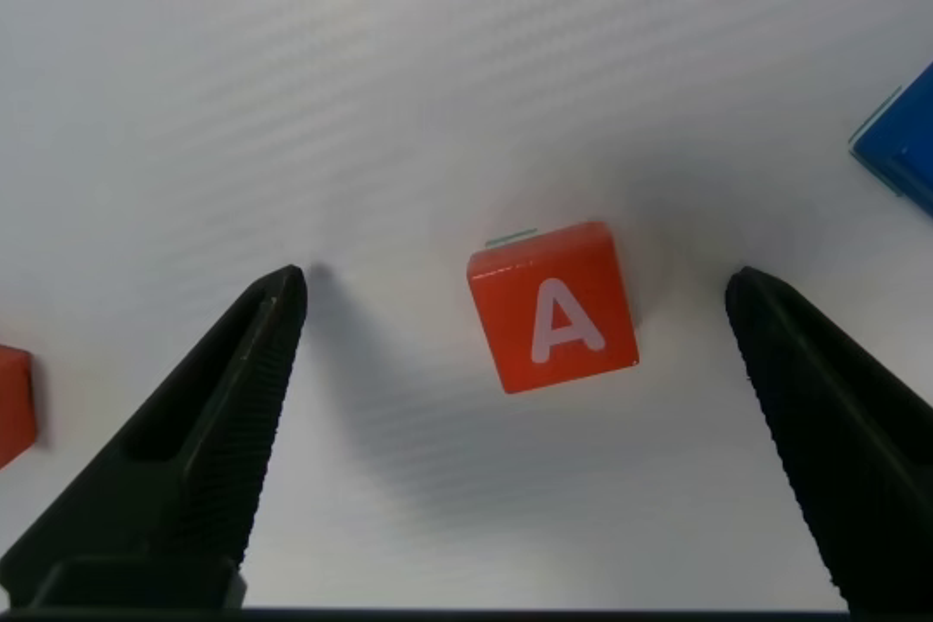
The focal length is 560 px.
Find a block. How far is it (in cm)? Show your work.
Position in the image: (548, 291)
Endpoints: (535, 237), (568, 379)
Size in pixels = sqrt((568 - 535)^2 + (379 - 237)^2) = 146 px
Real size ≈ 3.1 cm
Distance from the camera = focal length * real size / size in pixels = 560 * 3.1 / 146 = 11.9 cm
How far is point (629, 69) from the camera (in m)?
0.109
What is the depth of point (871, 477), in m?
0.076
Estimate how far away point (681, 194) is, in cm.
11.7
